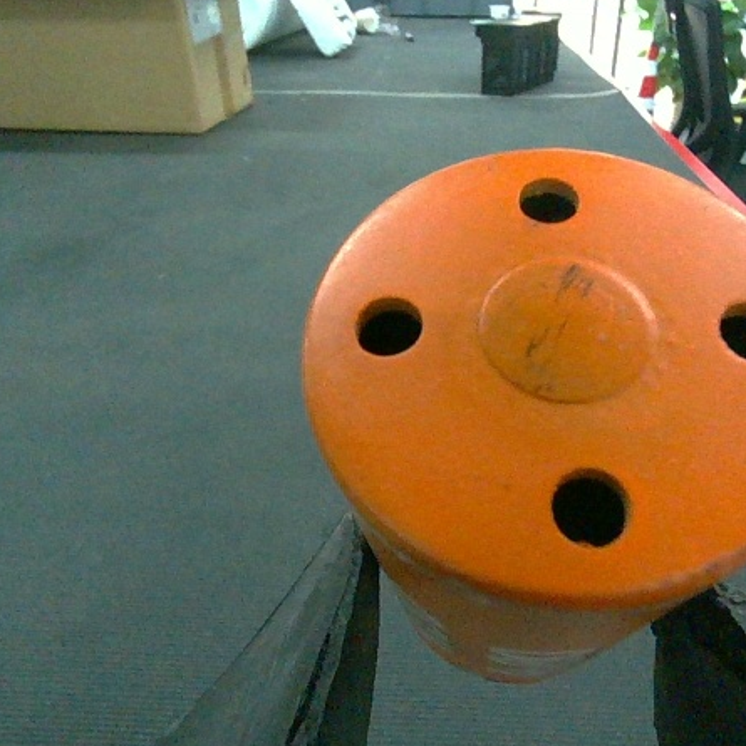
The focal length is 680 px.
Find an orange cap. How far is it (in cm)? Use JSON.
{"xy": [572, 394], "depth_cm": 6.3}
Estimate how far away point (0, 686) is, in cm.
29.6
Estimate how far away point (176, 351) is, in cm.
53.3
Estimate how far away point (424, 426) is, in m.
0.06
